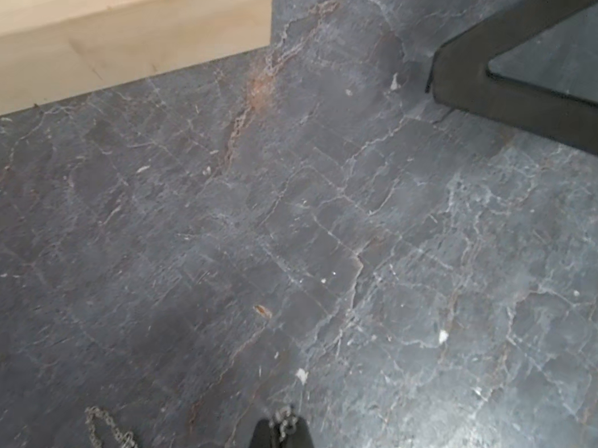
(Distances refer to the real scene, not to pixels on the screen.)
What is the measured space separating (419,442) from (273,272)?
74 mm

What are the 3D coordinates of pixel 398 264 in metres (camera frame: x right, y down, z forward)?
(0.037, 0.014, 0.145)

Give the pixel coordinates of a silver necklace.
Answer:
[287,417]

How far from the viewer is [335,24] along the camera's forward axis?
0.162 m

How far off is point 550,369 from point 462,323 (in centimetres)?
3.5

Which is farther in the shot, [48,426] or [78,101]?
[78,101]

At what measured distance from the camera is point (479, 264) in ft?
0.488

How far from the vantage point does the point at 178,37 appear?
0.441ft

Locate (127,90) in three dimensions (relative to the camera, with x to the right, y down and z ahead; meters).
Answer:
(-0.068, -0.049, 0.147)

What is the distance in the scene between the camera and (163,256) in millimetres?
137

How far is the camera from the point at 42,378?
0.124m

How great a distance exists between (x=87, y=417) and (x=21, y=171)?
0.285 ft

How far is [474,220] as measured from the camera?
0.152 m

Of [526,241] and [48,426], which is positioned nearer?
[48,426]

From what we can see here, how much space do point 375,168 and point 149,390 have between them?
11.3 cm

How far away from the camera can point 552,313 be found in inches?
5.83

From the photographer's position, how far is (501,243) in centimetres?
15.1

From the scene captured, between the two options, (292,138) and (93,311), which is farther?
(292,138)
